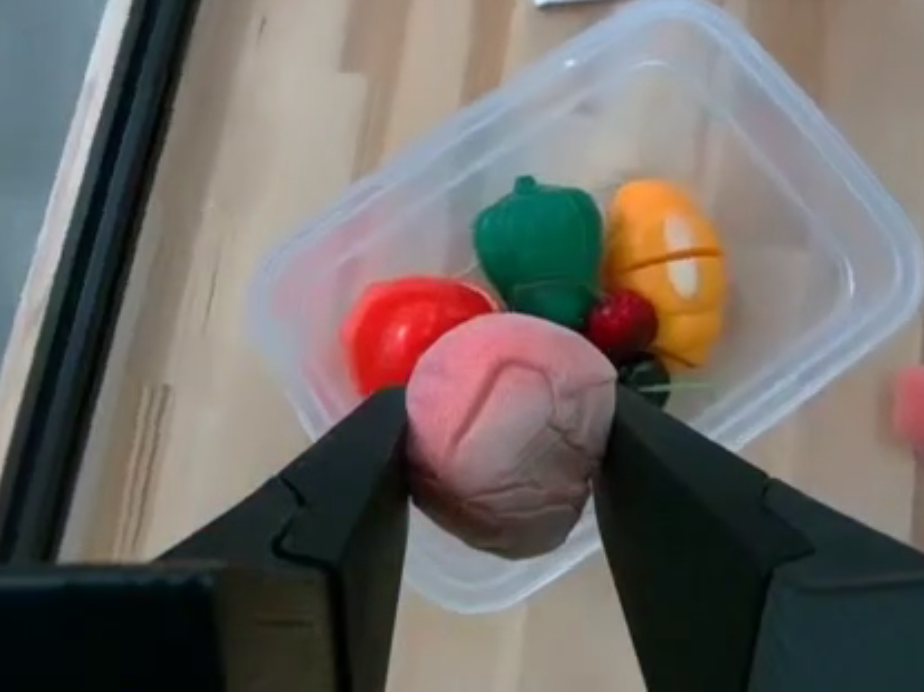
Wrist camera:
Between the red cherry near (622,328) and the tupperware, the nearer to the camera turns out to be the red cherry.
For the pink ball near (513,379), the width is 3 cm.
Seen from the camera, of the pink ball near (513,379) and the green pepper near (537,232) the further one is the green pepper.
